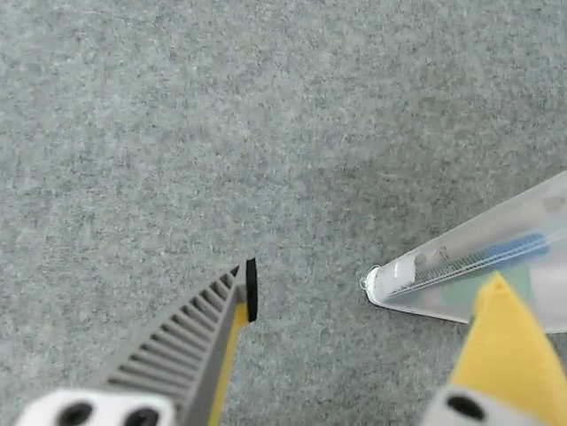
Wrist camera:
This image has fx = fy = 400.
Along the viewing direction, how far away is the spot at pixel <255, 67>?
0.290 m.

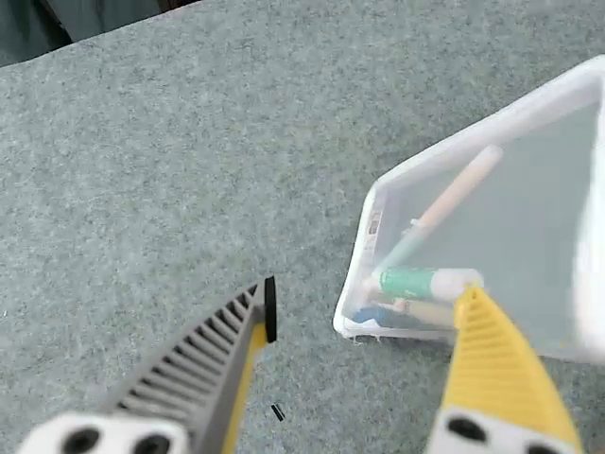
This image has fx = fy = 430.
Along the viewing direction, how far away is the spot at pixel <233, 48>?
0.416 m.

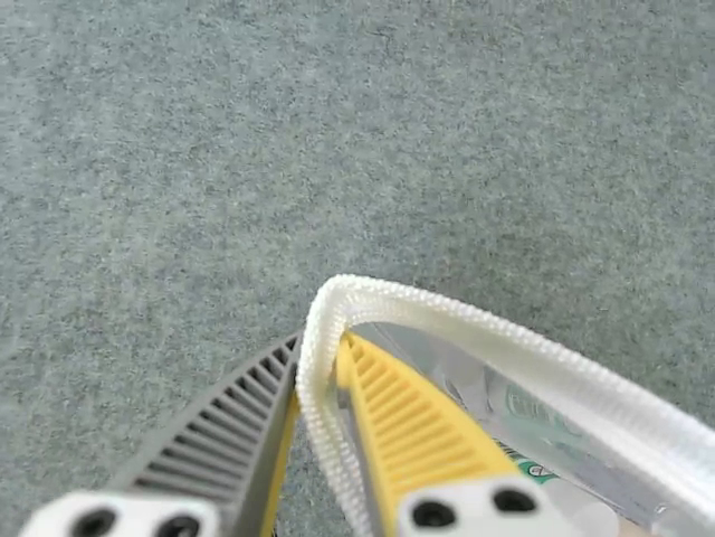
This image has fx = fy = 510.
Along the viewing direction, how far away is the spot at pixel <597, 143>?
0.305 m.

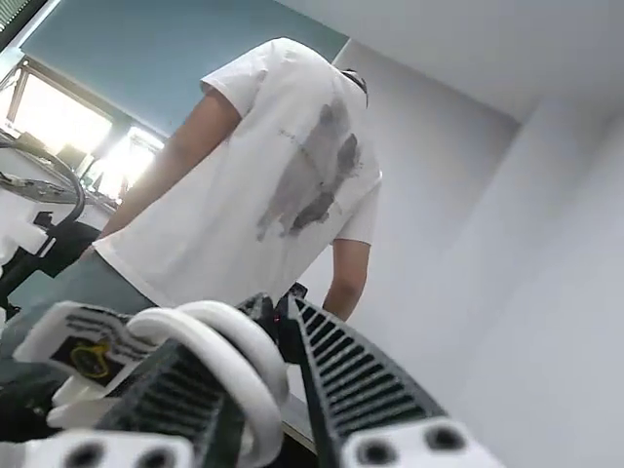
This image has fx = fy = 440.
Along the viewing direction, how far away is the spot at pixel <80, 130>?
2.117 m.

